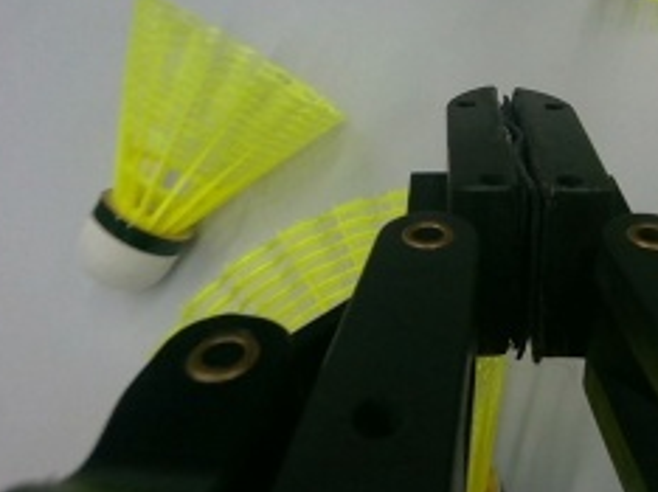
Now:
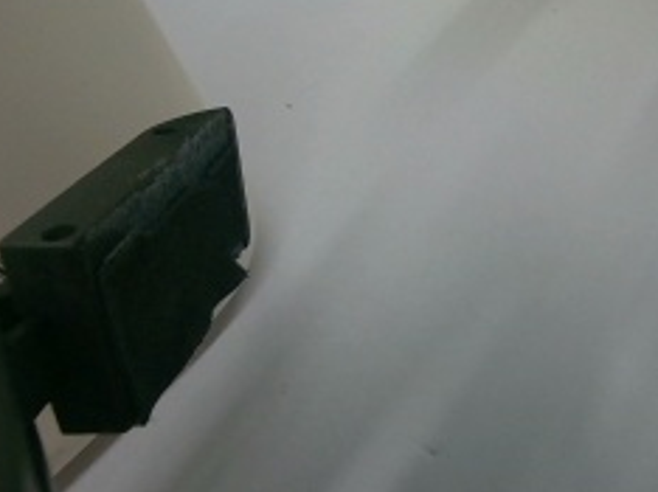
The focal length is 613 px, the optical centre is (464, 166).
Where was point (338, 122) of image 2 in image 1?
out of view
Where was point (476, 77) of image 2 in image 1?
out of view
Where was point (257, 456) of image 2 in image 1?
out of view
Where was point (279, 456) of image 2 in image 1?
out of view
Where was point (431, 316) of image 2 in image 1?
out of view
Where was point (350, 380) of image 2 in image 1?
out of view
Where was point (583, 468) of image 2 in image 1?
out of view
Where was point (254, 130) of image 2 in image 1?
out of view
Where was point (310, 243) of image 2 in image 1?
out of view
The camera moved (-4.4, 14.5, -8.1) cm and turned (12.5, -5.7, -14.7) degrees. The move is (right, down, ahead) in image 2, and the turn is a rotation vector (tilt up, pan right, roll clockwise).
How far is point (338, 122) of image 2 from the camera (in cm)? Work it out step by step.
In image 1: out of view, so can't triangulate
Depth by eye ≈ 19.8 cm
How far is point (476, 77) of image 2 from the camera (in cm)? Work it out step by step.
In image 1: out of view, so can't triangulate
Depth by eye ≈ 20.2 cm
